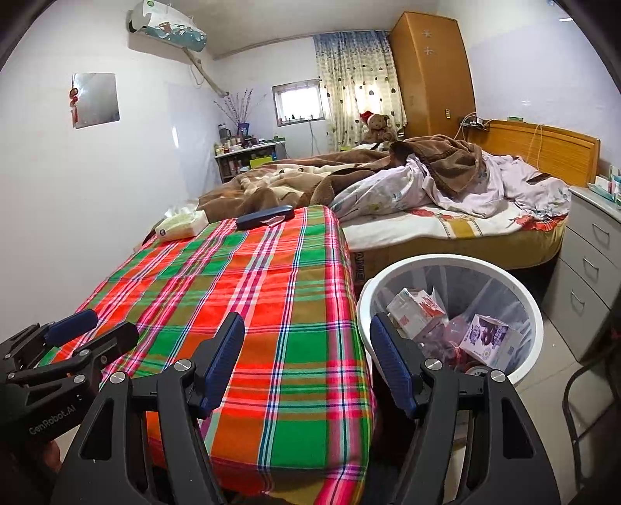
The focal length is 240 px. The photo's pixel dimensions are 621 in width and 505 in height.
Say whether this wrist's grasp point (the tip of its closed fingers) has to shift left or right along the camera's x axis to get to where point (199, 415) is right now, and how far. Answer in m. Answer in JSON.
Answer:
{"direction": "left", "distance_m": 0.036}

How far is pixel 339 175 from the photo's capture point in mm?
796

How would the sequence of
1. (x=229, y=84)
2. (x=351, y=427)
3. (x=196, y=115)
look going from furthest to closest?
(x=229, y=84) → (x=196, y=115) → (x=351, y=427)

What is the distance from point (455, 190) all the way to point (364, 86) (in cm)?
214.5

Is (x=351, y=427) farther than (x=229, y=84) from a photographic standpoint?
No

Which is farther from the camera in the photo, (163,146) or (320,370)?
(163,146)

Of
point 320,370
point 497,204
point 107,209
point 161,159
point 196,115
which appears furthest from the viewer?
point 196,115

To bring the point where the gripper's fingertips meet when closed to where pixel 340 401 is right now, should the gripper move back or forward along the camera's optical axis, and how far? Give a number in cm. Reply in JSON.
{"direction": "forward", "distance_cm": 4.6}

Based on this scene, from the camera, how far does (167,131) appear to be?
5.058 feet

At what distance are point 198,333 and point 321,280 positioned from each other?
0.603 feet

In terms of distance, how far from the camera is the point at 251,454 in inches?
5.42

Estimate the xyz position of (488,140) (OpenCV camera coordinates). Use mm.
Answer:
(1476, -938, 1311)

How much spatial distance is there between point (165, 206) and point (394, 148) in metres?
1.627

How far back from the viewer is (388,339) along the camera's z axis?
9.2 cm

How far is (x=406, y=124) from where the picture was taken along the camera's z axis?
222.0 centimetres

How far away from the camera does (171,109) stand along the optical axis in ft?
5.043

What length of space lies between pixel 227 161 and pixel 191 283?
2429 millimetres

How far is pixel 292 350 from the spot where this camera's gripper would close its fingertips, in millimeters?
123

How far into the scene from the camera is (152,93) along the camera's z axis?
1.265m

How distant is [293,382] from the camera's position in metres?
0.199

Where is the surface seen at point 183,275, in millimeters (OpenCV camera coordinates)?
(-231, 35, 416)

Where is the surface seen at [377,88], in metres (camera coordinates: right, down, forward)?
(0.830, -1.928, 2.149)

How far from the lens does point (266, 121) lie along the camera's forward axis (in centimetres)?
251.7

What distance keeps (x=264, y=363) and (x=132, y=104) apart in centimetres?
188.4

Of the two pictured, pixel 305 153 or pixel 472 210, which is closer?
pixel 472 210

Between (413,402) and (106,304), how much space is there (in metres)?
0.525

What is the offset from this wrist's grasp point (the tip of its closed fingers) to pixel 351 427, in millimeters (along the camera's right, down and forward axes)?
(36, 98, 22)
